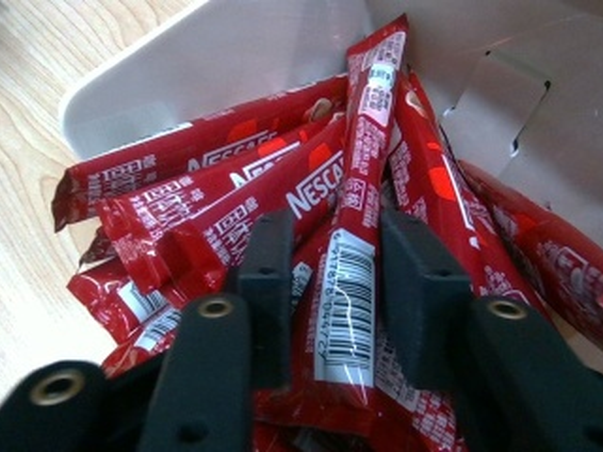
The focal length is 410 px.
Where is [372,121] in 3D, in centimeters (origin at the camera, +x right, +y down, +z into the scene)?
(2.2, -3.2, 12.5)

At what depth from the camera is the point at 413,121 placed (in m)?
0.13

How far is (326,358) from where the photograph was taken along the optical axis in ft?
0.25

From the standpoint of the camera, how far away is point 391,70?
5.46 inches

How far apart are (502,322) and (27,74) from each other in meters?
0.30

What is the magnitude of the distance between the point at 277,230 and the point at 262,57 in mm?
76

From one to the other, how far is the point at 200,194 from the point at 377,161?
0.162ft

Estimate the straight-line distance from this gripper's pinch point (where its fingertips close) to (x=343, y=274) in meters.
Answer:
0.03

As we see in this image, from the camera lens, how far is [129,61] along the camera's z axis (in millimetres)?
102

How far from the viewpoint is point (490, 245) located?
0.10 metres

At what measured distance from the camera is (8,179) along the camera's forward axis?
21.7 centimetres

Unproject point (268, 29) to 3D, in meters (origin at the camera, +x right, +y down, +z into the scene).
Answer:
(-0.011, -0.063, 0.130)

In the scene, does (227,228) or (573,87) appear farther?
(573,87)

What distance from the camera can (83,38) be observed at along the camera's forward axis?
0.27m

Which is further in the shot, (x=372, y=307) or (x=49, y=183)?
(x=49, y=183)

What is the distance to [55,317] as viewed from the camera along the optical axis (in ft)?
0.60

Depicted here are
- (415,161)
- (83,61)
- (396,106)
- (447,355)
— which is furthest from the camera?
(83,61)

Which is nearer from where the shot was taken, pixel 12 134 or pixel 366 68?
pixel 366 68

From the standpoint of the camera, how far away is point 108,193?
0.11 meters

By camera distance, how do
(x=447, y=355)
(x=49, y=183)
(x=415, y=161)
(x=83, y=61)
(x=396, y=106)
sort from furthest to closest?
(x=83, y=61)
(x=49, y=183)
(x=396, y=106)
(x=415, y=161)
(x=447, y=355)

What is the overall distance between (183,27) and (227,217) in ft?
0.18

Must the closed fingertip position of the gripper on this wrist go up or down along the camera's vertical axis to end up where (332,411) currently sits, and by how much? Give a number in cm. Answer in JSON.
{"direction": "down", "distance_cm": 3.0}

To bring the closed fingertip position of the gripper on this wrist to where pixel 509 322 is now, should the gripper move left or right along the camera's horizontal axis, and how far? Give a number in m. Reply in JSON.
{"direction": "right", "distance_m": 0.025}

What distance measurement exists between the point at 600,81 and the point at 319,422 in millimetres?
132

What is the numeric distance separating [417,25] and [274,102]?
0.218ft

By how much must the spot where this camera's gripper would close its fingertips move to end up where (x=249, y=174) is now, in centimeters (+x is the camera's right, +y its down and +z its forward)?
(-2.2, -2.1, 0.5)

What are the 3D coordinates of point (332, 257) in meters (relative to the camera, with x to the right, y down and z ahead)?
(0.007, 0.006, 0.086)
